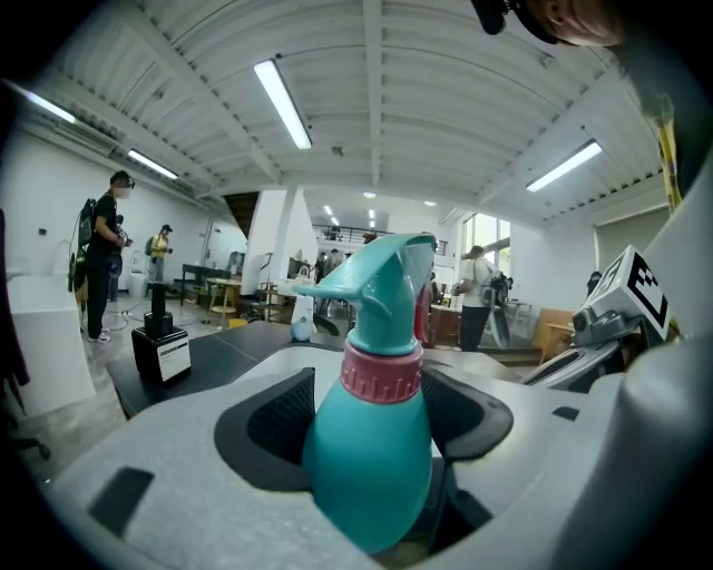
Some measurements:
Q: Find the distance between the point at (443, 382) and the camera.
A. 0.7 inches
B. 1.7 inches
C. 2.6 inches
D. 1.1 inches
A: C
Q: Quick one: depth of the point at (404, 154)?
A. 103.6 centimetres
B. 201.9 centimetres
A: B
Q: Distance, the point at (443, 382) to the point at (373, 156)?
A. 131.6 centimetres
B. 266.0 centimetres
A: B
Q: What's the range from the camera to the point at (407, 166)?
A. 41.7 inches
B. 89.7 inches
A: B
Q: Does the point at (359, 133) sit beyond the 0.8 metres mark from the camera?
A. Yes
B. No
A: A
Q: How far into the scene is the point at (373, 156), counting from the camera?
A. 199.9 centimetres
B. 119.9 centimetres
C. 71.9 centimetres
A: A
